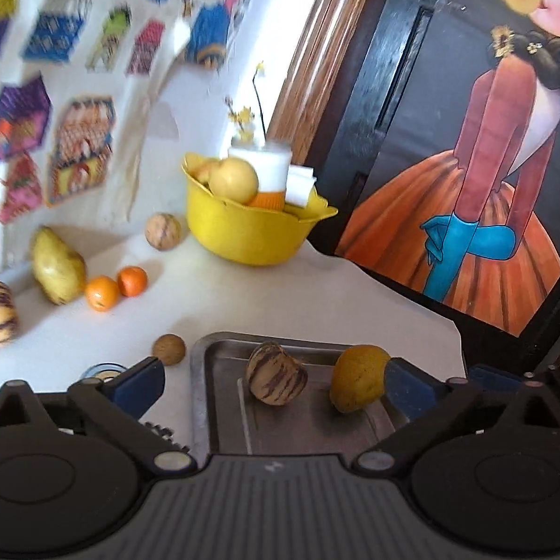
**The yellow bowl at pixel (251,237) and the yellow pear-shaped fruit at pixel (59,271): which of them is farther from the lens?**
The yellow bowl

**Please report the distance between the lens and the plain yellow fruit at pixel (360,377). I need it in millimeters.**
279 millimeters

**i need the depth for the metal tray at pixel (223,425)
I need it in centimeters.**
24.5 centimeters

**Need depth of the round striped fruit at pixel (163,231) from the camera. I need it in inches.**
16.2 inches

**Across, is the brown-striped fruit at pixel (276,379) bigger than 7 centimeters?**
No

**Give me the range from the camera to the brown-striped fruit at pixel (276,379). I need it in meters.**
0.256 meters

